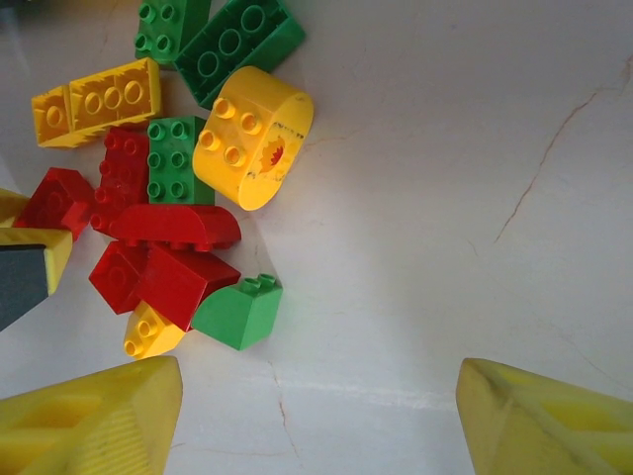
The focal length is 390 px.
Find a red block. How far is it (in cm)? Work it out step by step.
Location: (62, 202)
Opposite edges: (34, 191), (86, 224)
Span in the image = √((86 - 34)² + (224 - 191)²) = 62 px
Actual span ≈ 4.0 cm
Distance from the camera = focal length · actual span / span in the image = 390 · 4.0 / 62 = 25.2 cm
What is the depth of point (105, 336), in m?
0.27
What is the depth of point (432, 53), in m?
0.18
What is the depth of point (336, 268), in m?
0.20
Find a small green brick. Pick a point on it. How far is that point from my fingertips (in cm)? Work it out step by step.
Where the fingertips would meet: at (320, 376), depth ≈ 9.4 cm
Small green brick: at (235, 316), depth ≈ 18.8 cm
Forward = object depth - fingertip depth = 18.8 - 9.4 = 9.4 cm
Right of the fingertips ≈ -3.9 cm
Down from the fingertips ≈ 0.4 cm
Distance = √(forward² + right² + down²) = √(9.4² + (-3.9)² + 0.4²) = 10.2 cm
